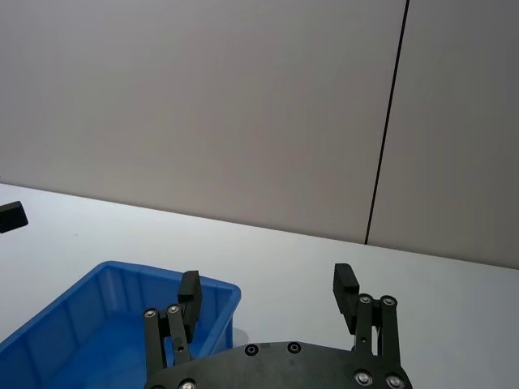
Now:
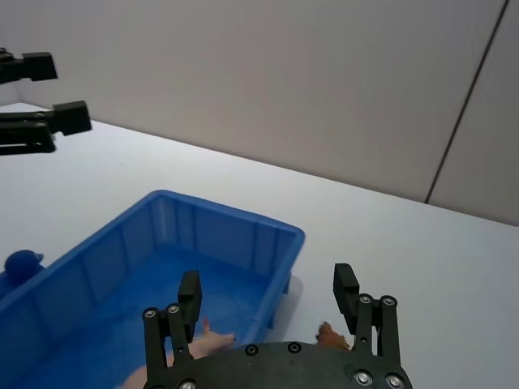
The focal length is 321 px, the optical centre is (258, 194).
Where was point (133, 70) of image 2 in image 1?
[81, 143]
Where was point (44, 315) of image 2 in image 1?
out of view
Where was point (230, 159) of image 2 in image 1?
[180, 219]
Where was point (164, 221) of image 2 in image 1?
[112, 291]
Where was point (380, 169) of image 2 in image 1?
[316, 216]
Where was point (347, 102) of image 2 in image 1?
[278, 160]
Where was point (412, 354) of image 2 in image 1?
out of view
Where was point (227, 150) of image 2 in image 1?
[177, 210]
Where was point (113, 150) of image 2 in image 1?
[63, 221]
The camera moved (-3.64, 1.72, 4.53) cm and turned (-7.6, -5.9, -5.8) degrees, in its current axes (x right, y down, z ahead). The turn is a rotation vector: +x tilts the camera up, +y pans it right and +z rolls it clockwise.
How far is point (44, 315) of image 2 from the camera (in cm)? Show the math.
Match in image 1: out of view, so can't triangulate
Depth by eye ≈ 25.2 cm
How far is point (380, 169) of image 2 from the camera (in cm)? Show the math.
Match in image 1: (316, 216)
Lens distortion: small
Without the rotation = (316, 216) rotated by (7.6, 5.9, 5.8) degrees = (350, 181)
Parallax in x = 350 − 380 = -30 px
Pixels from centre = 350 − 258 = 92 px
Depth = (focal length × move right − pixels from centre × move ahead) / parallax = (321 × (-3.64) − 92 × 4.53) / (-30) = (-1168.44 − 416.76) / (-30) = -1585.2 / (-30) = 52.8 cm
